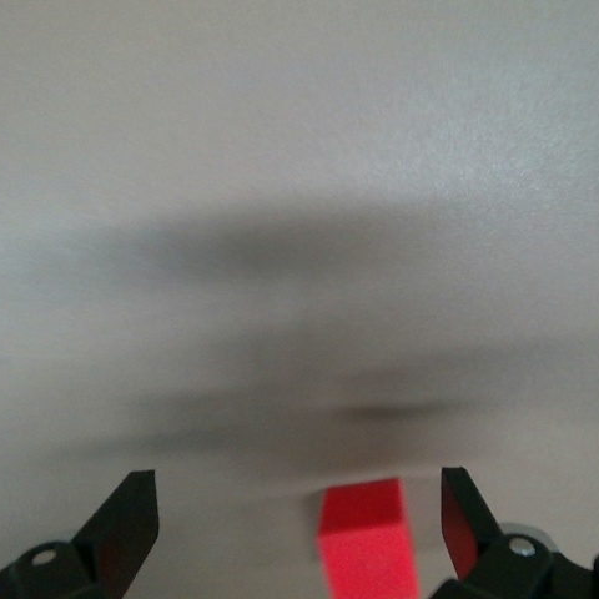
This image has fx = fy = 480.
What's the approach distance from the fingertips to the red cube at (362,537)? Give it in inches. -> About 1.0in along the axis.
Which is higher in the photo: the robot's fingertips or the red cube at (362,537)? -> In the photo, the robot's fingertips appear higher than the red cube at (362,537).
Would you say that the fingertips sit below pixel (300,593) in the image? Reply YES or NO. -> NO.
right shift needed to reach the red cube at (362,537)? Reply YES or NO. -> YES
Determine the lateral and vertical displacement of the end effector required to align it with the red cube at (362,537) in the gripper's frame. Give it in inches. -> Move 0.9in to the right and 1.5in down.
